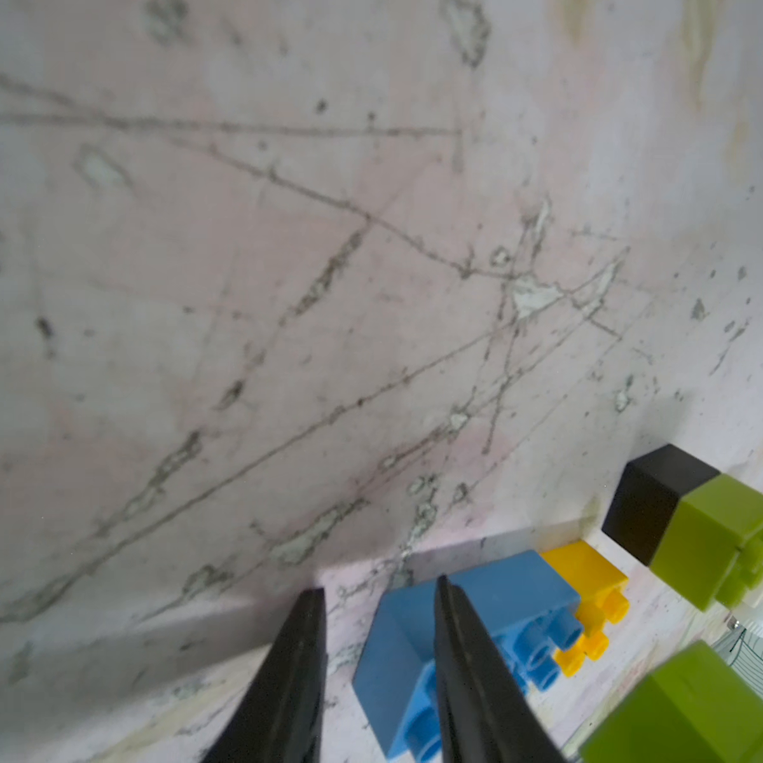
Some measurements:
* **L/R of the small yellow square plastic brick at pixel (596, 578) w.r.t. gripper:** Right
* **the green brick at pixel (723, 531) lateral displacement:** Right: 10.6 cm
* **L/R of the blue brick at pixel (519, 610) w.r.t. gripper:** Right
